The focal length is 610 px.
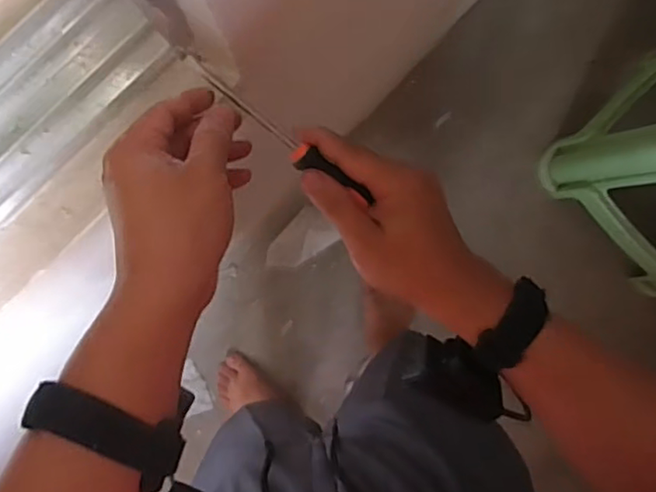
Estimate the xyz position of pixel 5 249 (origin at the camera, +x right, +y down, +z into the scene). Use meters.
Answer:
(-0.213, 0.001, 0.432)

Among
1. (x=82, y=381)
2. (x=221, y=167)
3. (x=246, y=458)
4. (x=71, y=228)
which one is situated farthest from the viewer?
(x=246, y=458)

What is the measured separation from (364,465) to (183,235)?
0.270 m

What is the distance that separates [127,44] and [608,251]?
1.135m

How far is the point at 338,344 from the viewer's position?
4.254 ft

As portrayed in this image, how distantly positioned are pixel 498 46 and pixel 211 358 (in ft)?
2.951

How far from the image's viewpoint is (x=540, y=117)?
49.74 inches

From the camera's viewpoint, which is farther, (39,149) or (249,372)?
(249,372)

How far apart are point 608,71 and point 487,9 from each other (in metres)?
0.298

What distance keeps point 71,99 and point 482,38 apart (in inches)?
42.10

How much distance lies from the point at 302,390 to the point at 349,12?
772 millimetres

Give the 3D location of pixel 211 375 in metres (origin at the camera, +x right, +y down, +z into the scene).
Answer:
(-0.239, 0.268, 1.317)

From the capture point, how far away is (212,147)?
34.7cm

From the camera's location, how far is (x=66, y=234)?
0.439m

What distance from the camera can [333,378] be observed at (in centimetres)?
131.0

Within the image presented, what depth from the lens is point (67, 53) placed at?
0.410m

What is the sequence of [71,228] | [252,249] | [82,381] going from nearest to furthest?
[82,381]
[71,228]
[252,249]

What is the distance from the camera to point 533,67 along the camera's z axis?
125.4 centimetres

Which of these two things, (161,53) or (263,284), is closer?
(161,53)

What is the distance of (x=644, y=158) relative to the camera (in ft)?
3.127

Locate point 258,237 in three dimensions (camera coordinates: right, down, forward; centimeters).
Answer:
(-13.9, -1.9, 127.8)

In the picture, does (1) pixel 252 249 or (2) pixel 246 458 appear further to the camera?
(1) pixel 252 249

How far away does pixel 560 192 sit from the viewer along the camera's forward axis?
47.71 inches
